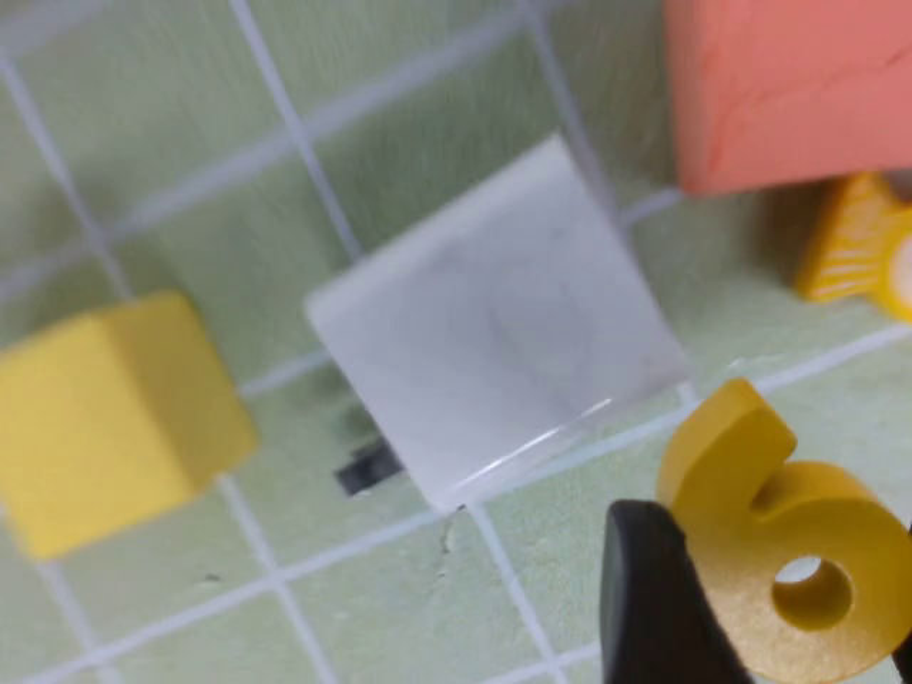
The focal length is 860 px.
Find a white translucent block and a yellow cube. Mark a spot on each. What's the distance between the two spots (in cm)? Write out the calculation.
White translucent block: at (492, 322), depth: about 14.1 cm
Yellow cube: at (107, 419), depth: about 15.1 cm
Offset across the image: about 6.8 cm
Depth offset = 15.1 - 14.1 = 1.0 cm
Straight-line distance = sqrt(offset across the image^2 + depth offset^2) = sqrt(6.8^2 + 1.0^2) = 6.9 cm
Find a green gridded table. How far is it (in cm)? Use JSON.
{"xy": [157, 157], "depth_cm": 17.3}
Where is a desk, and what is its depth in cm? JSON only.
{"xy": [171, 184], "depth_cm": 17.4}
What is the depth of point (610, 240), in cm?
13.5
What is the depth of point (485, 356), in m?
0.143
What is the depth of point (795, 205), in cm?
15.8
